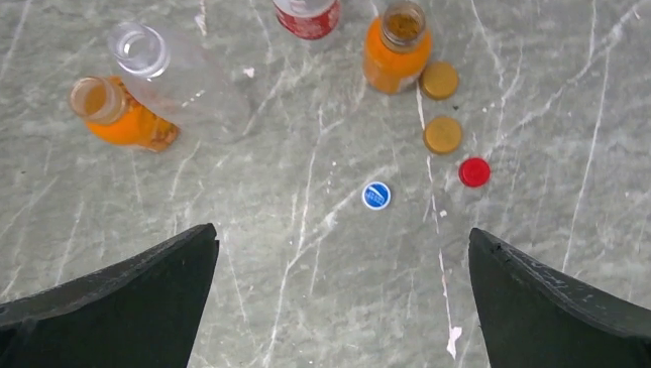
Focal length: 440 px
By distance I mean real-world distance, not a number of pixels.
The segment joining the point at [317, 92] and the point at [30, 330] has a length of 427 millimetres.
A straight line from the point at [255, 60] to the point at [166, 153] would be 140 millimetres long.
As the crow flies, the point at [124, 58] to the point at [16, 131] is 296 millimetres.
